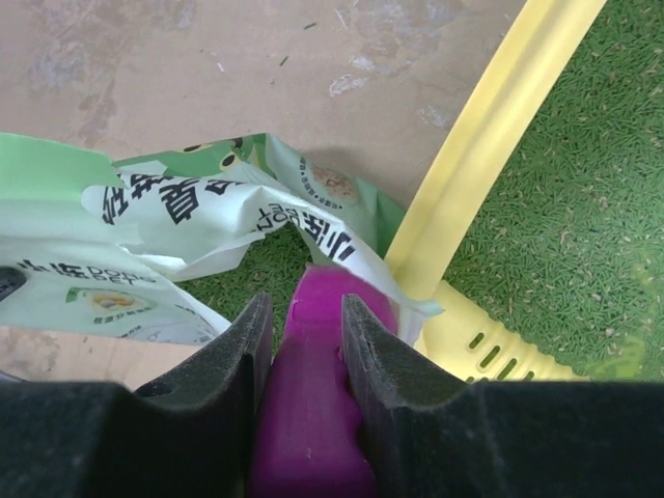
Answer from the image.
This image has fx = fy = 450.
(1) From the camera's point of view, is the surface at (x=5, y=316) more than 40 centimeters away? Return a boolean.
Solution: False
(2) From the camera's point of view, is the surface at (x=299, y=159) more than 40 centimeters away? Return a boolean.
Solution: False
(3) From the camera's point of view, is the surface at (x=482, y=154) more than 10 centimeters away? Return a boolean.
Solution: True
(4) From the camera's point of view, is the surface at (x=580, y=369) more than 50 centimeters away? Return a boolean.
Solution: False
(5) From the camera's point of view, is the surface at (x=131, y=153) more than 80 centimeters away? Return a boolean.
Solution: False
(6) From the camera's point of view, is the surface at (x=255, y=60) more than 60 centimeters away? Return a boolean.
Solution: False
